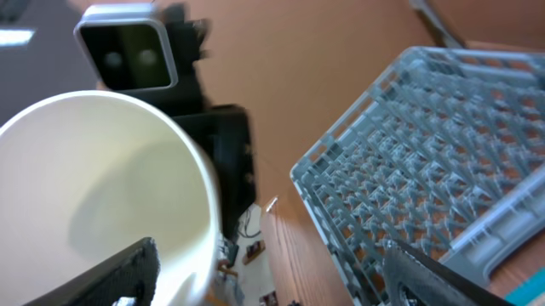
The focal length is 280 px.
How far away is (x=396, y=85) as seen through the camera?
766 millimetres

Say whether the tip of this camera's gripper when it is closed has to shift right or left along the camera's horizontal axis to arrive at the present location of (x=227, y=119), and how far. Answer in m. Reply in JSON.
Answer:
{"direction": "left", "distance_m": 0.025}

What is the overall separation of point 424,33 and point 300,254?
2.566 feet

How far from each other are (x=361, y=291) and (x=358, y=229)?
0.554 feet

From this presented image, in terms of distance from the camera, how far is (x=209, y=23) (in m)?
0.734

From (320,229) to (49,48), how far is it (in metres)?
3.896

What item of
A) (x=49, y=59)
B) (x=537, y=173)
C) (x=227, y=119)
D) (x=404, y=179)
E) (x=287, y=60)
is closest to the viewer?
(x=227, y=119)

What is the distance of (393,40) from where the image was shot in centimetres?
85.8

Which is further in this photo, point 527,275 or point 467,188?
point 467,188

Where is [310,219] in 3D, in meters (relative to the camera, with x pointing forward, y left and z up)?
(0.798, -0.116, -0.197)

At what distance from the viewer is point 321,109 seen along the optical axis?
89.4cm

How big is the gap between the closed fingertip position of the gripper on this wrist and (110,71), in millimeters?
140

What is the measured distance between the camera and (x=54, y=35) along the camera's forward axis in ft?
10.108

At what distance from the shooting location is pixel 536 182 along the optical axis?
0.344 metres

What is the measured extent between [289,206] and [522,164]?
60.9 cm

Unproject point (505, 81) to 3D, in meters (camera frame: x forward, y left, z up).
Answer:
(0.512, -0.440, 0.132)

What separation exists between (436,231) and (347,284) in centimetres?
18.9

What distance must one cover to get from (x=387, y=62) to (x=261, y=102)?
1.396 ft

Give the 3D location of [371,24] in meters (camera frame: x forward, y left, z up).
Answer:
(0.824, -0.305, 0.384)

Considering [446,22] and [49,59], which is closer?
[446,22]

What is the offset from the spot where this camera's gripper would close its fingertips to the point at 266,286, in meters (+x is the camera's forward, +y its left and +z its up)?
(2.023, 0.024, -1.001)

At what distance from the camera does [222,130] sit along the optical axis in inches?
6.25

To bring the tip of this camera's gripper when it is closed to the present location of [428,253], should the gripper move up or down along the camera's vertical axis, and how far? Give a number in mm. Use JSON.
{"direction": "down", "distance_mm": 142}

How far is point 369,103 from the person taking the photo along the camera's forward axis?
0.782 m

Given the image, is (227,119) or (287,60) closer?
(227,119)

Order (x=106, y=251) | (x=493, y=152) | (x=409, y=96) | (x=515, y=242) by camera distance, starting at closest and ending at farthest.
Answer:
(x=106, y=251) < (x=515, y=242) < (x=493, y=152) < (x=409, y=96)

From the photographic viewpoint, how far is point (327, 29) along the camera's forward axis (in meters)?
0.804
